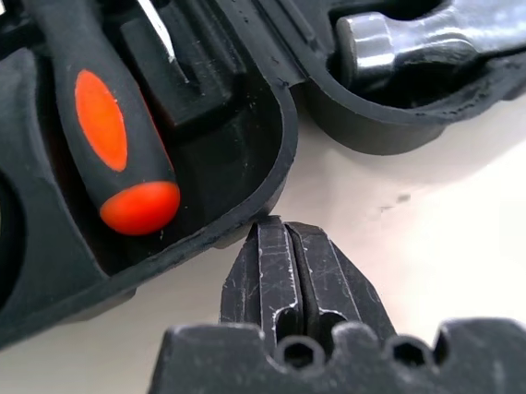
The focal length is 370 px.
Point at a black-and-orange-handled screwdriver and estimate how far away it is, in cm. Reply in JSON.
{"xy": [120, 157], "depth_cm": 9.5}
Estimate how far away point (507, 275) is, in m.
0.112
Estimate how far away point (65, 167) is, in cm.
10.5
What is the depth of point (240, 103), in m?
0.117
